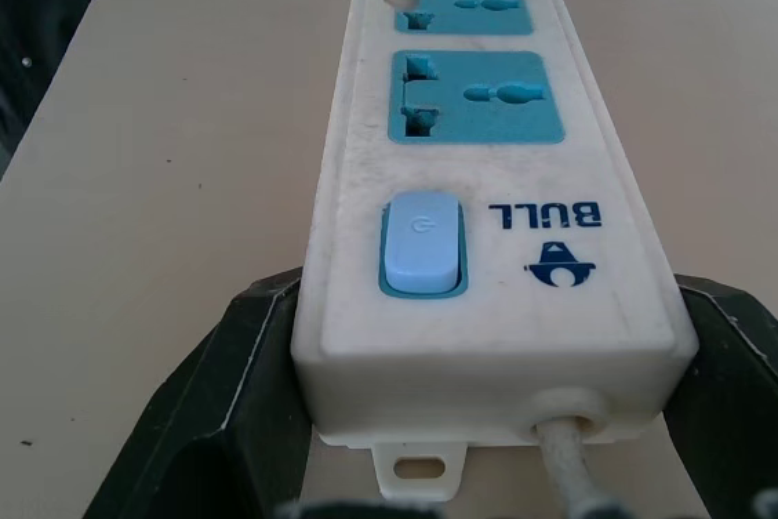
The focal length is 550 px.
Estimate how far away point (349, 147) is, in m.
0.096
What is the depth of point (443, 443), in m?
0.089
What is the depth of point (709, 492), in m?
0.071
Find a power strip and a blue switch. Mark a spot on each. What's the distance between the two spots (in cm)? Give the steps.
Power strip: at (489, 289), depth ≈ 7.6 cm
Blue switch: at (421, 250), depth ≈ 7.6 cm
Gap in the image plane ≈ 1.1 cm
Depth gap = 7.6 − 7.6 = 0.0 cm
Total distance = √(gap in the image plane² + depth gap²) = √(1.1² + 0.0²) = 1.1 cm
